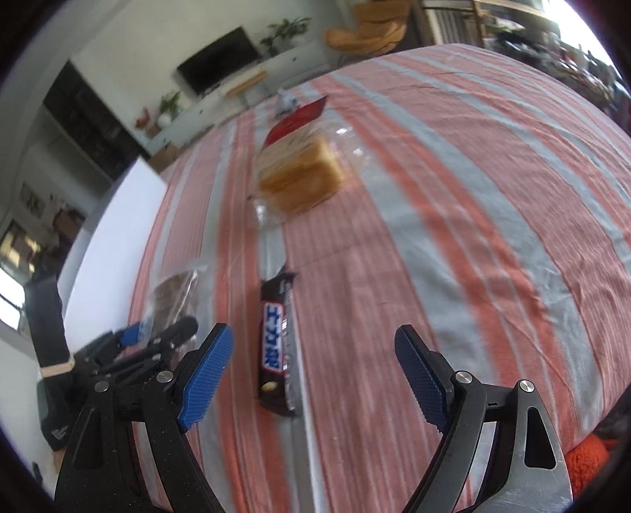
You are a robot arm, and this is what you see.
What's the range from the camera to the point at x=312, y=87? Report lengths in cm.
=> 42.8
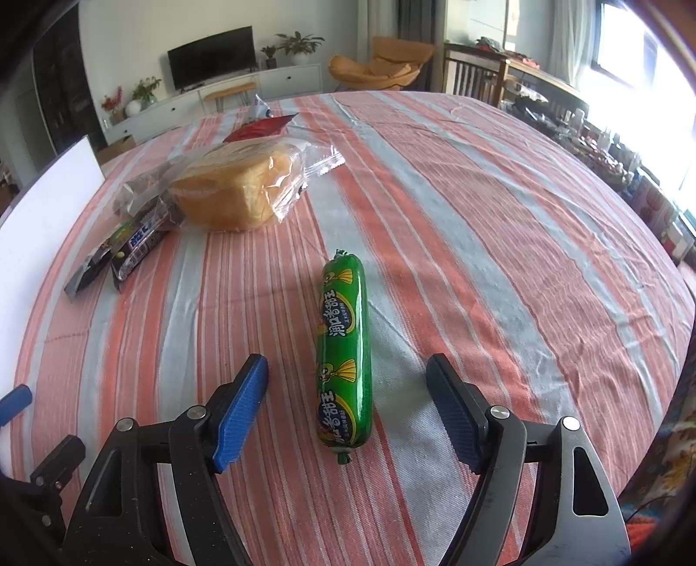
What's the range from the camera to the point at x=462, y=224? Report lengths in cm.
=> 18.4
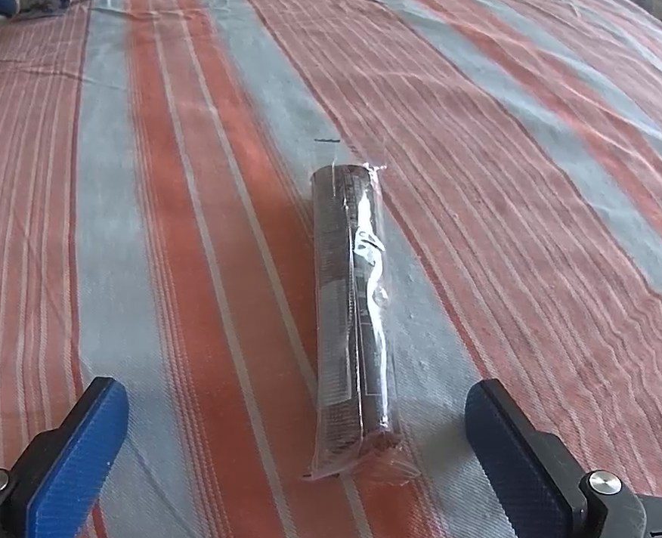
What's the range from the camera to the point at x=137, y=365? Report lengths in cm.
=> 12.0
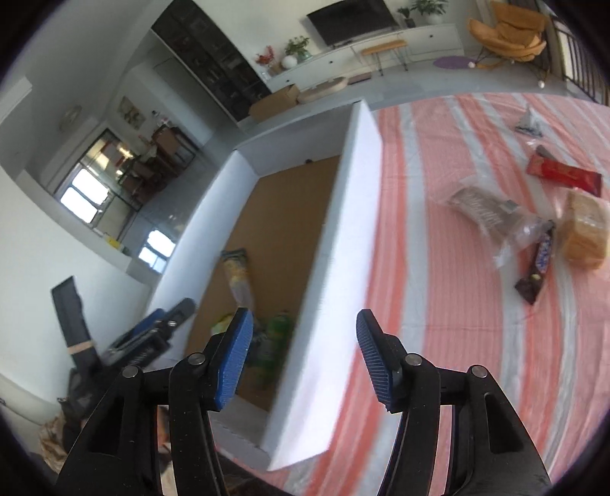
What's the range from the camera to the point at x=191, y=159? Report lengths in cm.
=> 365.5
